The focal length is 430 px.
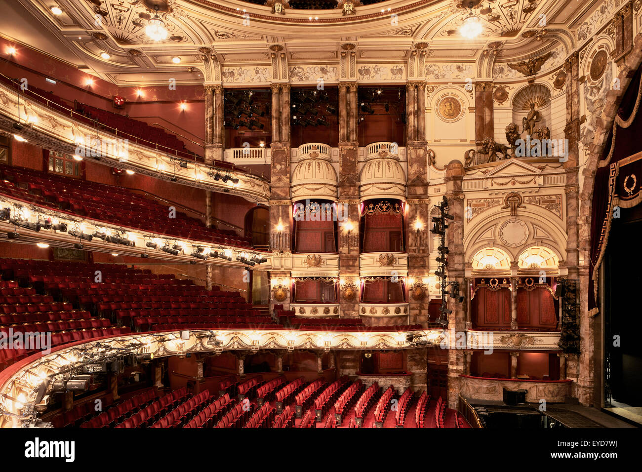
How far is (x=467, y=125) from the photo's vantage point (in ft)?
51.2

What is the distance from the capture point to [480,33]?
14117mm

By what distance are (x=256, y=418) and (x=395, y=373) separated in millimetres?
7538

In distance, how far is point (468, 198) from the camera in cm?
1380

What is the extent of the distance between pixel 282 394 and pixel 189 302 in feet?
12.8

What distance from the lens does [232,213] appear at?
54.7 ft

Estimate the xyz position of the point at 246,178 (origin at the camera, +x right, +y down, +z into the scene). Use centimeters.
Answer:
(-259, -199, 1505)

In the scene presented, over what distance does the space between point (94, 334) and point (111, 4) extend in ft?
33.1

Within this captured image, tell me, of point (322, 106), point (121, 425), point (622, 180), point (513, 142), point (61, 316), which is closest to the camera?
point (121, 425)

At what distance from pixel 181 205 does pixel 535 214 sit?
1227 centimetres

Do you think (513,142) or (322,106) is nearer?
(513,142)

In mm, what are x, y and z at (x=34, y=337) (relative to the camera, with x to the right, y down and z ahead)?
(-4788, 1703, 7215)

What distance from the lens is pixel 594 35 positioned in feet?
39.5

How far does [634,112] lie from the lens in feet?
31.9

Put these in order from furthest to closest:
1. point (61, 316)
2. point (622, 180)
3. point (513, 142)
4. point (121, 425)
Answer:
point (513, 142), point (622, 180), point (61, 316), point (121, 425)

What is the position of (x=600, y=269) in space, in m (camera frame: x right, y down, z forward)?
(7.25, 0.88, 11.22)

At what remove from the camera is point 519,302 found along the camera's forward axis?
13680mm

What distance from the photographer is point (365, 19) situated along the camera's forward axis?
14.1m

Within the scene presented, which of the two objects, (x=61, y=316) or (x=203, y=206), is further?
(x=203, y=206)

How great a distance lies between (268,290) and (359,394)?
530cm

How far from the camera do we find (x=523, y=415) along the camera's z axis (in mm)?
10500

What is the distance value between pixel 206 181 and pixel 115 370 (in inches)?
315

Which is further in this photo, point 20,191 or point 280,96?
point 280,96
